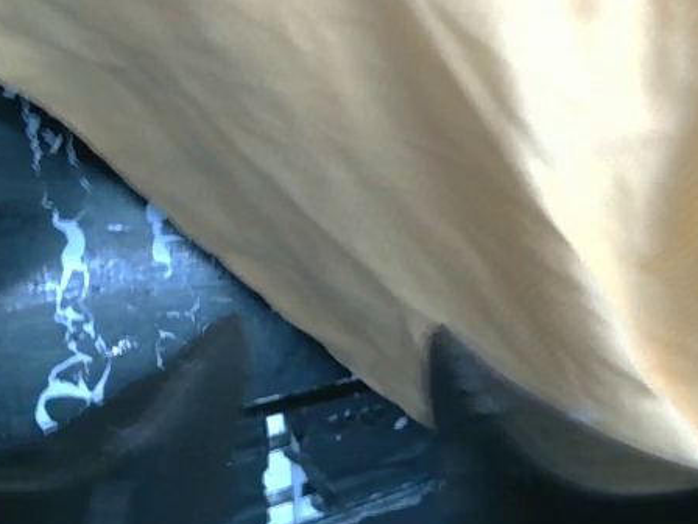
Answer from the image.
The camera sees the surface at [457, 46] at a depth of 171 millimeters.
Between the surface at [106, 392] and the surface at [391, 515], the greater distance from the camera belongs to the surface at [391, 515].
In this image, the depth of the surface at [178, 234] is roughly 268 millimeters.
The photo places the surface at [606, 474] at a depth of 69 millimeters.
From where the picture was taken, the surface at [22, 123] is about 230 millimeters away.
